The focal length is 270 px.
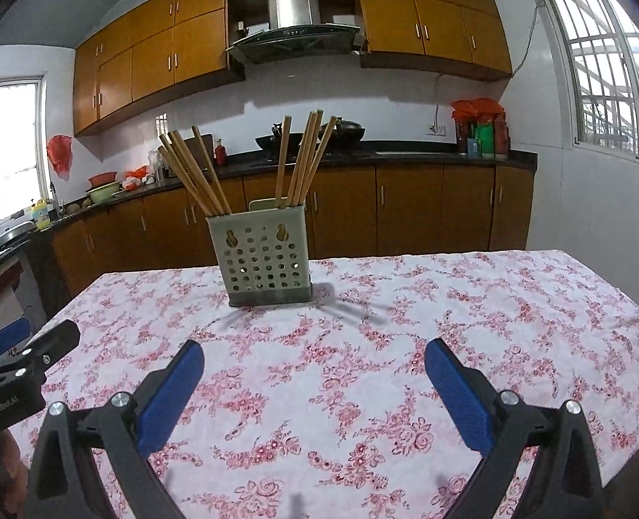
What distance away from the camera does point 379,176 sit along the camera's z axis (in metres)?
1.438

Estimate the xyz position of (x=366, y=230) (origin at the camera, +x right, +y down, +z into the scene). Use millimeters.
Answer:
(276, -170, 1569)

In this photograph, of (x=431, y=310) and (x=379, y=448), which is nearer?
(x=379, y=448)

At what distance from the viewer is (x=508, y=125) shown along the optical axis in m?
1.517

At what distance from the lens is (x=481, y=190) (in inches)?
55.92

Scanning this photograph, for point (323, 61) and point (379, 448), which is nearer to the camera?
point (379, 448)

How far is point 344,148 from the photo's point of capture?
1.632 meters

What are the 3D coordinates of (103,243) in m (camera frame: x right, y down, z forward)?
(-1.579, -0.136, 1.487)

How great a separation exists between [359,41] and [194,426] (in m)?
2.043

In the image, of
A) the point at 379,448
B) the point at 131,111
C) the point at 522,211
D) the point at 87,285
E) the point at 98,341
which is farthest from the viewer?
the point at 131,111

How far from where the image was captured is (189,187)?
0.300 metres

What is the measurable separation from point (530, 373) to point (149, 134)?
106.46 inches

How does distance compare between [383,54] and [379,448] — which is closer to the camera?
[379,448]

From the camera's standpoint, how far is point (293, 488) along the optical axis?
0.478 ft

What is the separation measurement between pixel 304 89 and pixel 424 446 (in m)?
2.132

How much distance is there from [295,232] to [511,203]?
174.0cm

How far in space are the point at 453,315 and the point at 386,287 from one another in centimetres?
12.0

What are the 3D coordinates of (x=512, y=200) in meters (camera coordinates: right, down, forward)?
(1.292, -0.409, 1.421)

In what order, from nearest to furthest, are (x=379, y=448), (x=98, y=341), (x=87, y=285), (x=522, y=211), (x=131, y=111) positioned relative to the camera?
(x=379, y=448) < (x=98, y=341) < (x=87, y=285) < (x=522, y=211) < (x=131, y=111)

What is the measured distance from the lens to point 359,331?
321 millimetres

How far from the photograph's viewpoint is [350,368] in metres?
0.265

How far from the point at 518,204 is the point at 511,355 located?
5.632 ft

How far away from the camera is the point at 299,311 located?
371 millimetres
